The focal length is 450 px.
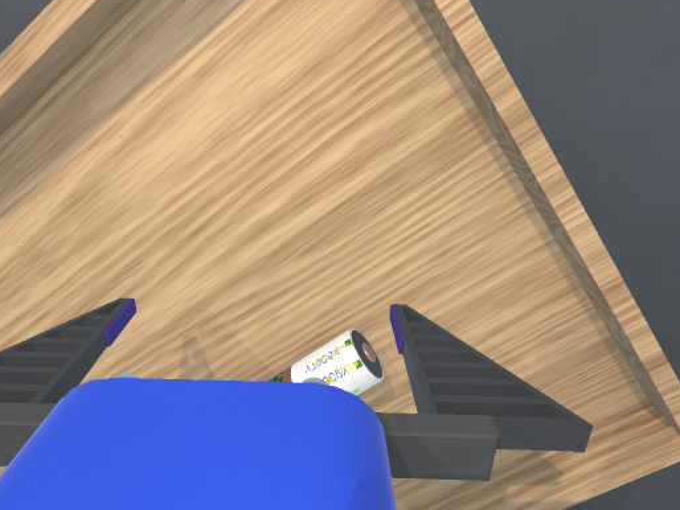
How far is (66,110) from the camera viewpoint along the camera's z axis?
13.9 centimetres

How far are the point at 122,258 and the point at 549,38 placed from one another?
156 millimetres

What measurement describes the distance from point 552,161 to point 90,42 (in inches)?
5.41

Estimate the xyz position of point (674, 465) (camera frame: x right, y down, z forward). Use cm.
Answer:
(13.9, 8.8, 19.7)

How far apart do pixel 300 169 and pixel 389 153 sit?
1.14 inches

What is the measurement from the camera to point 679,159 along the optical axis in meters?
0.15

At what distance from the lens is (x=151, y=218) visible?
0.500 feet

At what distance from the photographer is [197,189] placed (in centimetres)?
14.9

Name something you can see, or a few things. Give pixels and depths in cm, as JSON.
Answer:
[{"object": "tray", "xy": [277, 208], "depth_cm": 15.1}]

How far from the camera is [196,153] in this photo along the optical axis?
14.5 cm

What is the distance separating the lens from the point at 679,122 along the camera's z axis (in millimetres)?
146

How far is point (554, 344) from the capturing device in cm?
17.2

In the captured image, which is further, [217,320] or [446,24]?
[217,320]

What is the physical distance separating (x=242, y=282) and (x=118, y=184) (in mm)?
54

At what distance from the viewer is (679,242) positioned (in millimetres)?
161

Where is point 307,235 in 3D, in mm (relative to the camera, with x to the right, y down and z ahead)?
(-12, -7, 155)
